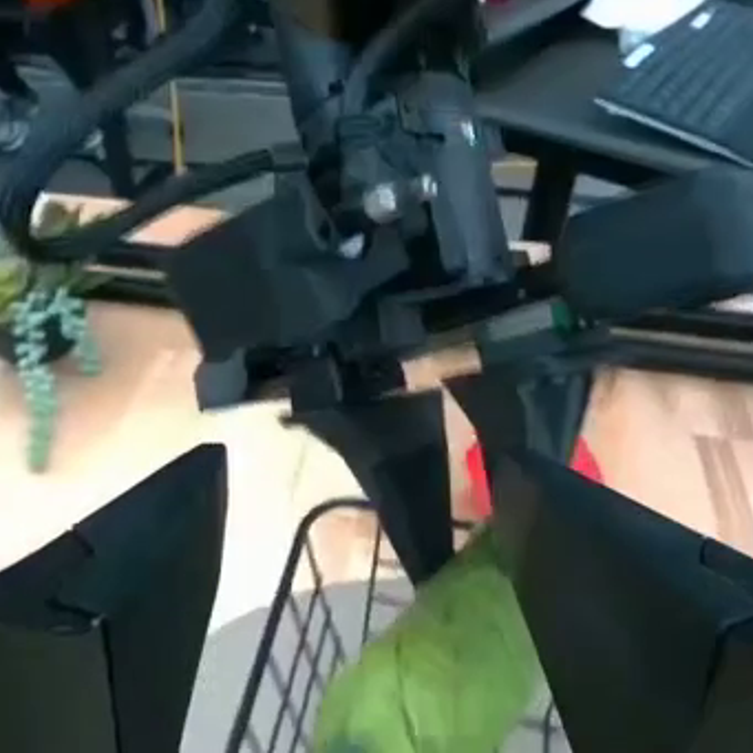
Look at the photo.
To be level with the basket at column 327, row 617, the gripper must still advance 24.8cm.
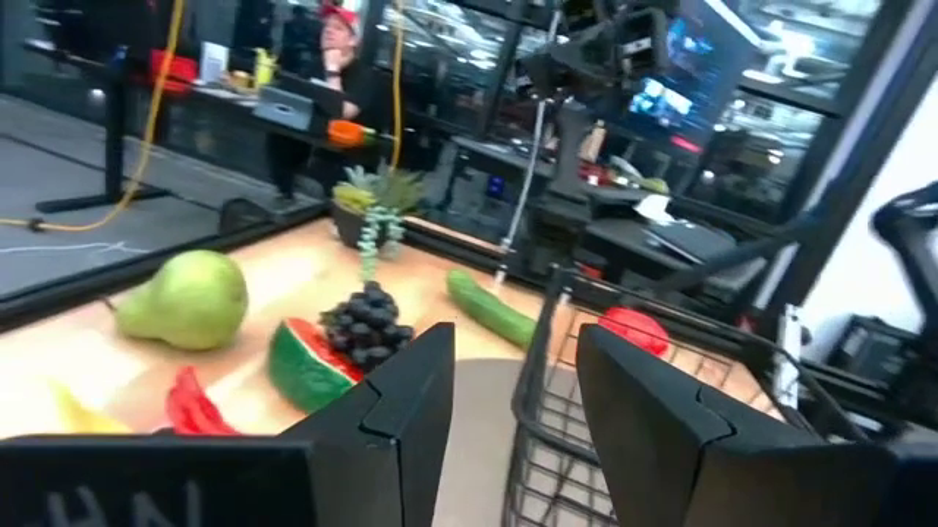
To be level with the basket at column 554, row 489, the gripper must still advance 18.9cm.
